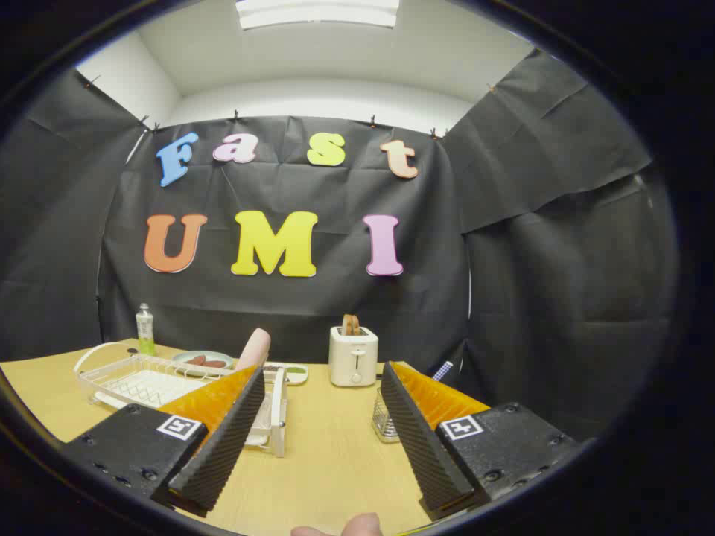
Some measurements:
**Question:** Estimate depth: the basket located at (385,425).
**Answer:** 30.9 cm

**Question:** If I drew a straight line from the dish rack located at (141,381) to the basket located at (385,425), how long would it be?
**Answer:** 55.9 cm

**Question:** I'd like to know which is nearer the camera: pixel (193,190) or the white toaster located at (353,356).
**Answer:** the white toaster located at (353,356)

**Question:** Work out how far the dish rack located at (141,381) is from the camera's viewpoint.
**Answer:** 32.3 cm

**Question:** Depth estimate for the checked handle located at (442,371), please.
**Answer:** 35.5 cm

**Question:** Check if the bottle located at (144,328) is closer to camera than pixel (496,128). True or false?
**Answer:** true

